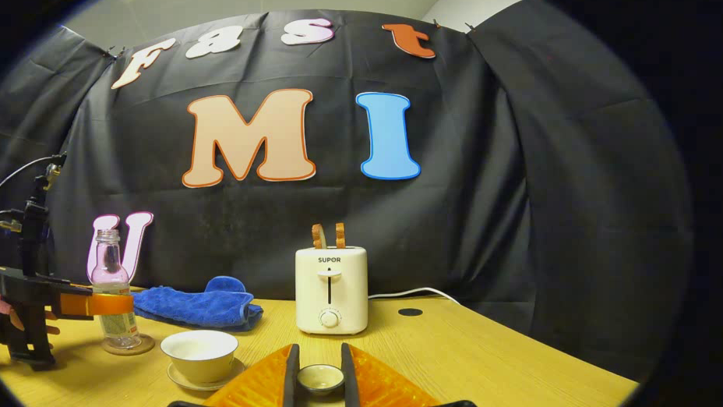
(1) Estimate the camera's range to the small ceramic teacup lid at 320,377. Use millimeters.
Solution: 93 mm
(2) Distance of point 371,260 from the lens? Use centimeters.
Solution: 64.4 cm
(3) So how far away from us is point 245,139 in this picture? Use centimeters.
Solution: 63.7 cm
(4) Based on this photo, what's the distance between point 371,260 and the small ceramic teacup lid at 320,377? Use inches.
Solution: 21.9 in
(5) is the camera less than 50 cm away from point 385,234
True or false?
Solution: False
